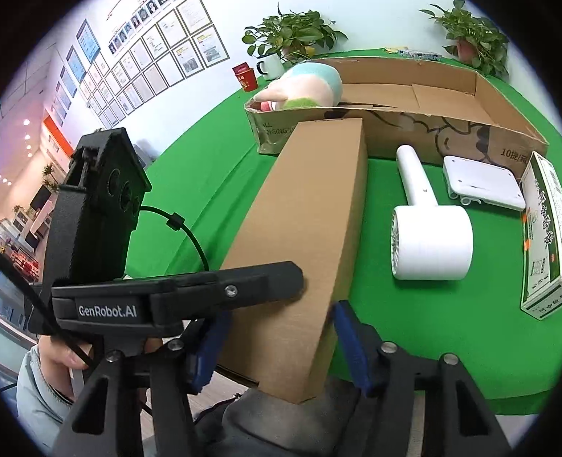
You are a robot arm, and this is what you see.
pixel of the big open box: (418,100)
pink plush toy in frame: yes
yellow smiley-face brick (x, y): not found
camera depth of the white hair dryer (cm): 12
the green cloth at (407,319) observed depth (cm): 14
